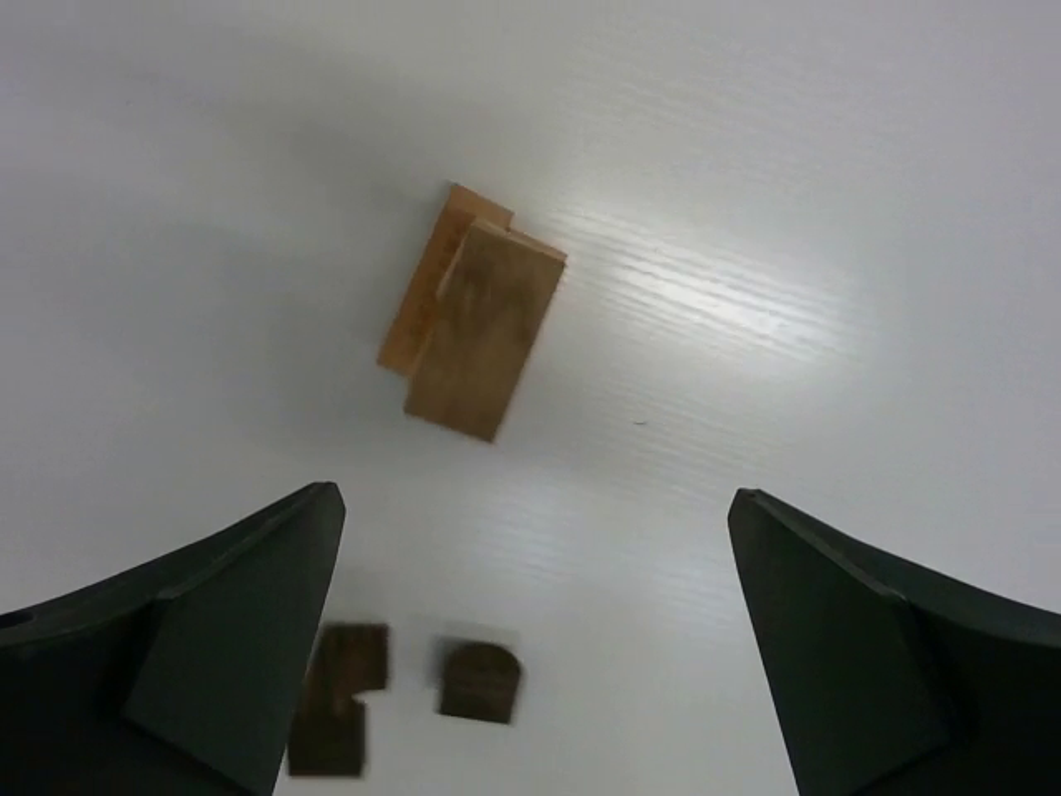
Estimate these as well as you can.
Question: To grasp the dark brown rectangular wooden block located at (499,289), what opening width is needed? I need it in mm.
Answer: Just about 29 millimetres.

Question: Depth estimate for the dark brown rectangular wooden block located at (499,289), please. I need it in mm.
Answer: 190 millimetres from the camera.

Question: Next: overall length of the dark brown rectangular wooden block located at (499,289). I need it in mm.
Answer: 62 millimetres end to end.

